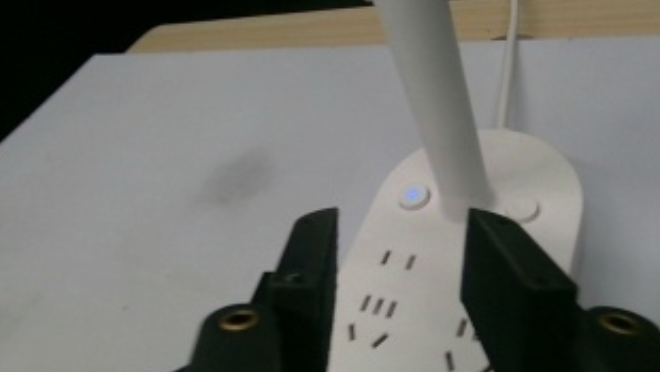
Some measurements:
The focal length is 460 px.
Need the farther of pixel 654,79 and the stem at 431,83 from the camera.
pixel 654,79

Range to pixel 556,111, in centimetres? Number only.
26.4

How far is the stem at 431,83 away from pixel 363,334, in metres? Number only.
0.104

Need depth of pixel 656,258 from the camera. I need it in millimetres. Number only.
190

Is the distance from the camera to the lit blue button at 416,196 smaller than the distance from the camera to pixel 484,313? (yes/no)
no

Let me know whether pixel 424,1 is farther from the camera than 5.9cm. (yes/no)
yes

